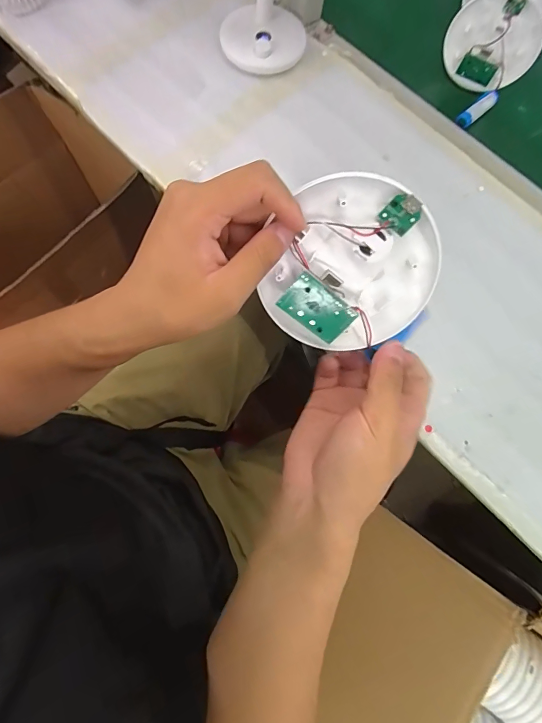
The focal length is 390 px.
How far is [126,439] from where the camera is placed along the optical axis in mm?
436

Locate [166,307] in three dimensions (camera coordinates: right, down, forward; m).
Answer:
(-0.058, -0.030, 0.212)

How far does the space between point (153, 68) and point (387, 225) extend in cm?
45.7

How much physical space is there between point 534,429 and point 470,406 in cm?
6.4

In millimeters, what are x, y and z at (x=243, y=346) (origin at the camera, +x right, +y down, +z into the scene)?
(-40, -22, 550)

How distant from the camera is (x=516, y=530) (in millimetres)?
381

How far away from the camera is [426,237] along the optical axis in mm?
226

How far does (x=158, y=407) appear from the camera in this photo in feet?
1.667

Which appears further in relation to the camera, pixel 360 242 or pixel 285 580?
pixel 285 580

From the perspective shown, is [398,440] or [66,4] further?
[66,4]

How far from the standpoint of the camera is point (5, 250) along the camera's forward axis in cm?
98.3

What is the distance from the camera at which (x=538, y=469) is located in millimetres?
393

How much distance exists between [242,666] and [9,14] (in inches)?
30.36

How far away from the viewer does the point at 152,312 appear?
0.711ft

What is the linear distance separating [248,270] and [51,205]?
1.019 metres

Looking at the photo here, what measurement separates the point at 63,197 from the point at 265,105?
29.40 inches

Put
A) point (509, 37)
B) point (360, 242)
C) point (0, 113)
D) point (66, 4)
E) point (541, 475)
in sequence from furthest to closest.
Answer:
1. point (0, 113)
2. point (66, 4)
3. point (509, 37)
4. point (541, 475)
5. point (360, 242)

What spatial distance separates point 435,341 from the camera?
1.347ft

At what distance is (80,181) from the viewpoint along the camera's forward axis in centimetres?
98.3

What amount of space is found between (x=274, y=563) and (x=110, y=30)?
700mm

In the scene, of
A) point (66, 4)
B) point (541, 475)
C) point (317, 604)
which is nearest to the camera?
point (317, 604)

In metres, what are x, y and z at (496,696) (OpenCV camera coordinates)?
(0.271, 0.402, 0.509)
